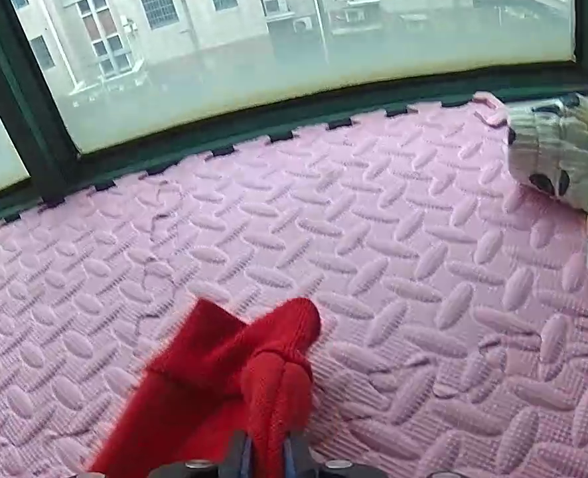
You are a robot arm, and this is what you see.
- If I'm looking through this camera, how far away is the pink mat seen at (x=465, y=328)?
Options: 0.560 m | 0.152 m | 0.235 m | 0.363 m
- 0.235 m
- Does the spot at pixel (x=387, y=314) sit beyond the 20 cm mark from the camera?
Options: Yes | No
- Yes
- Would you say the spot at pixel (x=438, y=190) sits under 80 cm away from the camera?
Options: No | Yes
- Yes
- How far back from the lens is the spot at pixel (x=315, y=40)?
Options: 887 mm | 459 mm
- 459 mm
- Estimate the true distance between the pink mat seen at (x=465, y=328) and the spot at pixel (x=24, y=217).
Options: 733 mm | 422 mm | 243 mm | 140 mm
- 422 mm
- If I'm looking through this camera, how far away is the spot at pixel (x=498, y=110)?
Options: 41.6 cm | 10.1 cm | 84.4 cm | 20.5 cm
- 41.6 cm
